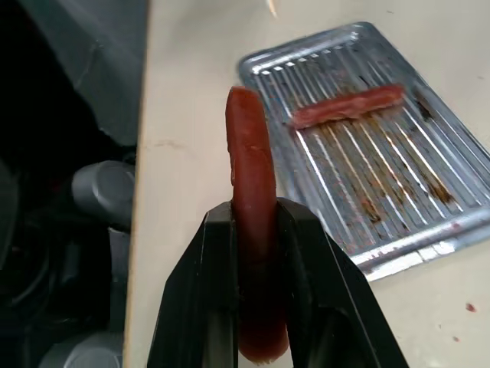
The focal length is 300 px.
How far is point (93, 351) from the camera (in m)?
0.323
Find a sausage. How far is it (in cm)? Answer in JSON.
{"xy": [349, 106], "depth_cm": 24.2}
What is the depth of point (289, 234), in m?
0.072
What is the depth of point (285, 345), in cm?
8.0
